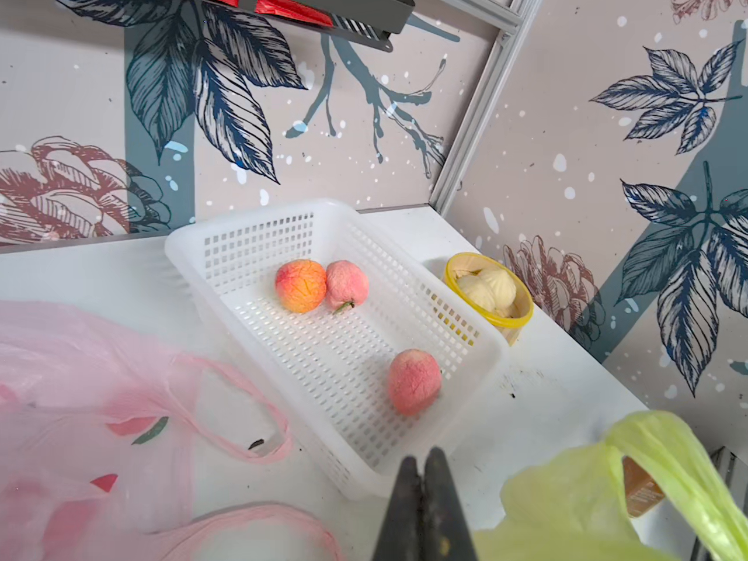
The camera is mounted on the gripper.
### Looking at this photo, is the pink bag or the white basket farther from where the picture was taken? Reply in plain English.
Between the pink bag and the white basket, the object deeper in the scene is the white basket.

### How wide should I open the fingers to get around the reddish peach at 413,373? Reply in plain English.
The width across the reddish peach at 413,373 works out to 2.4 inches.

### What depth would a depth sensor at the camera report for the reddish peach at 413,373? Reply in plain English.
The distance from the camera to the reddish peach at 413,373 is 17.8 inches.

